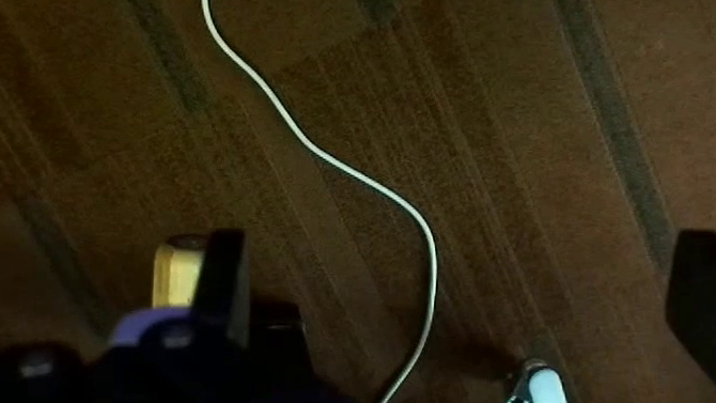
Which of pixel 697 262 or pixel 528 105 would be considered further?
pixel 528 105

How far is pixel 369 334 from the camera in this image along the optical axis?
1.383 meters

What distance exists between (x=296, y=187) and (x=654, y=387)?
0.790m

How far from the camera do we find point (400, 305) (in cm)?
137.9

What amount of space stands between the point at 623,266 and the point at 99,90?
3.126 ft

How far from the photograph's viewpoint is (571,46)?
4.298 feet

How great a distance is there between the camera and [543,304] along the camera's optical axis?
143.3 cm

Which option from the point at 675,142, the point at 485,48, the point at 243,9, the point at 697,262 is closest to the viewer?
the point at 697,262

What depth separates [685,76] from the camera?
1366 millimetres

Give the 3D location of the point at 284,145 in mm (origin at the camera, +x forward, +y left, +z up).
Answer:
(1258, 120, 90)

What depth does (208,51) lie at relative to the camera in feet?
3.917

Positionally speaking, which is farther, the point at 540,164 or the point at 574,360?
the point at 574,360

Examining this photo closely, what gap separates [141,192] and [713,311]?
115.8 centimetres

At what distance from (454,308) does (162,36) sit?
680mm

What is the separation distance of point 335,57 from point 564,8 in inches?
15.21

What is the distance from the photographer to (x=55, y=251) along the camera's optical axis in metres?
1.226

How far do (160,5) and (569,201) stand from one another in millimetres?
760

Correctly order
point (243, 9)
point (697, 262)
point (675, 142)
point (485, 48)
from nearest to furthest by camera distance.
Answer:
point (697, 262) < point (243, 9) < point (485, 48) < point (675, 142)

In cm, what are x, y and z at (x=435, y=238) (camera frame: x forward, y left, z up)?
(135.8, -13.1, -6.3)

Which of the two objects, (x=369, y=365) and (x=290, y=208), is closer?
(x=290, y=208)

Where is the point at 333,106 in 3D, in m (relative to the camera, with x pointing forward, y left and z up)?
(1.259, 0.040, 0.154)

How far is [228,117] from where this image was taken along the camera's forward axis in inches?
48.30

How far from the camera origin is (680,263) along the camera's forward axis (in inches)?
6.41
